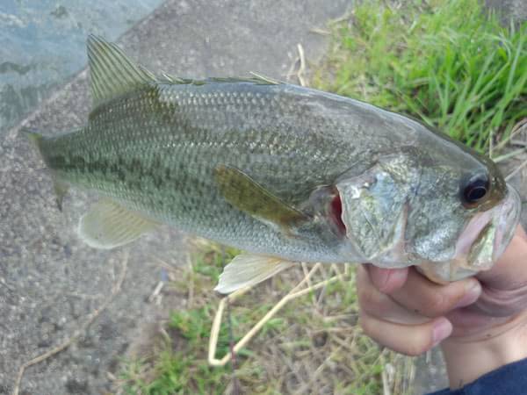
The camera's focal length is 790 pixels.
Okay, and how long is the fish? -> roughly 28.0 centimetres
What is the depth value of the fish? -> roughly 44.3 centimetres
